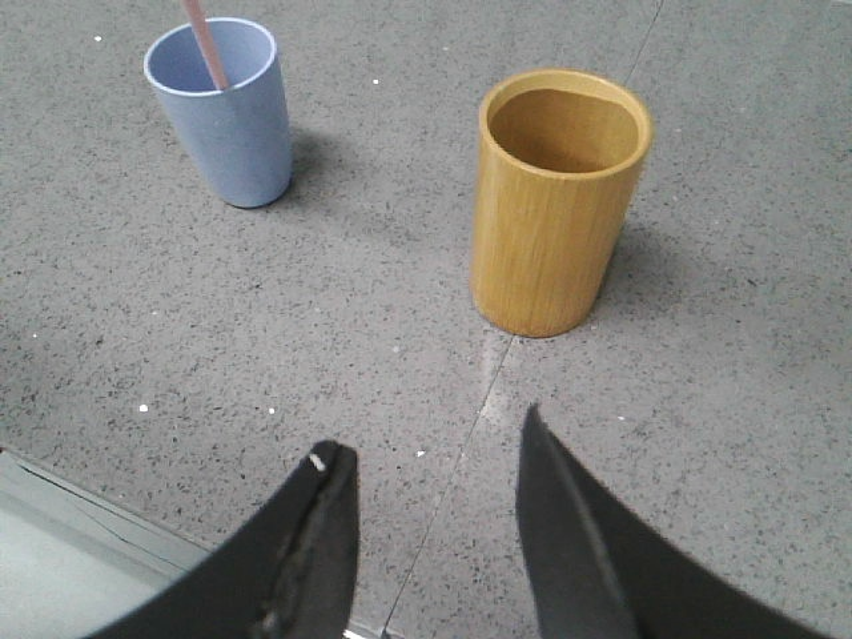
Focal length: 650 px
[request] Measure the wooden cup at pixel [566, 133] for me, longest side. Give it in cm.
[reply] A ruler laid along the wooden cup at pixel [566, 133] would read about 14.8 cm.
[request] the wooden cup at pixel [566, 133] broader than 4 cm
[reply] Yes.
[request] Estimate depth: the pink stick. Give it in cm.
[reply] Looking through the camera, the pink stick is about 37.4 cm away.
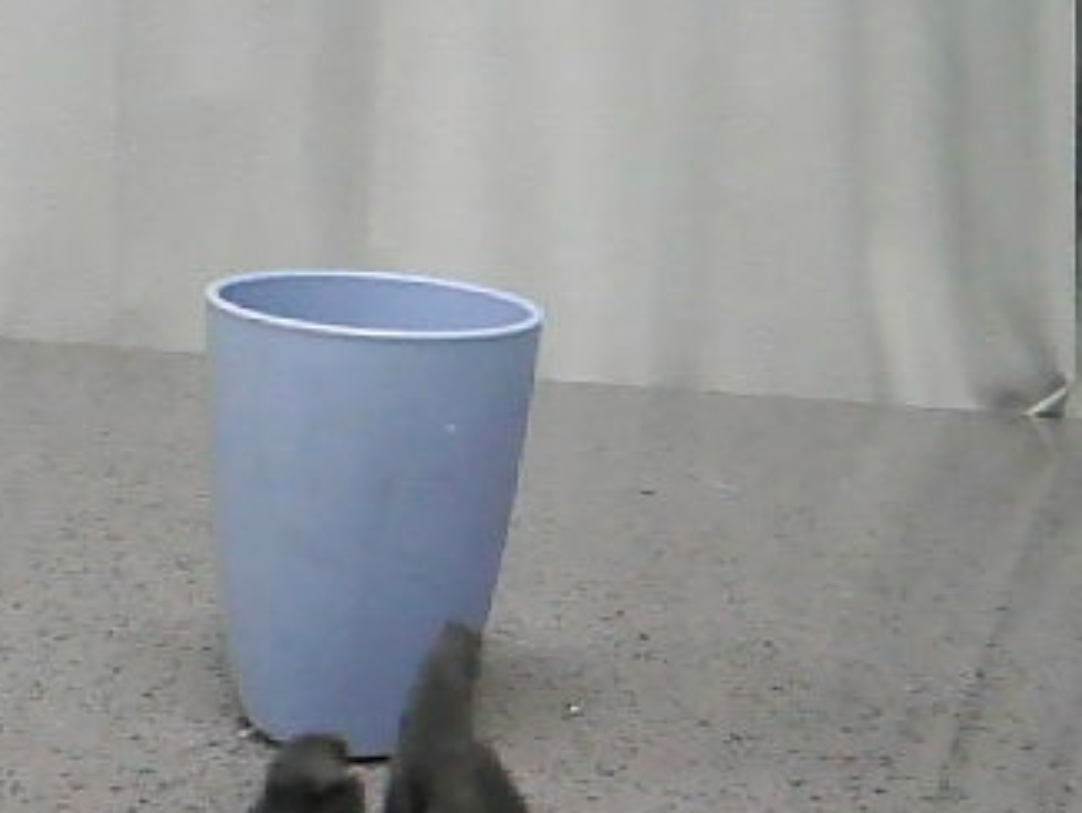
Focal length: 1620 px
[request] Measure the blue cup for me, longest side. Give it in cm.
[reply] A ruler laid along the blue cup would read about 12.1 cm.
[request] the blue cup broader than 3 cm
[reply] Yes.
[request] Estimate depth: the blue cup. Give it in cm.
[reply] Looking through the camera, the blue cup is about 34.4 cm away.
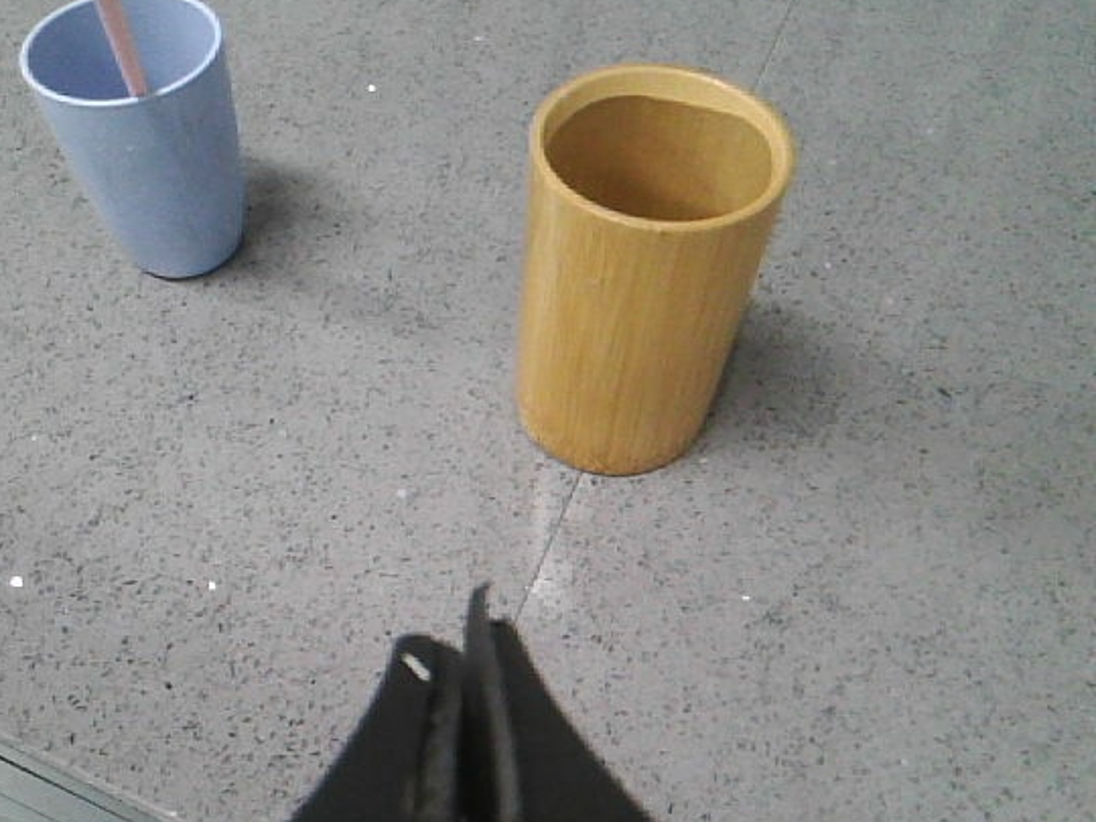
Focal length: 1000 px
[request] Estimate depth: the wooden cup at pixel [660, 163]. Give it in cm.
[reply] Looking through the camera, the wooden cup at pixel [660, 163] is about 35.7 cm away.
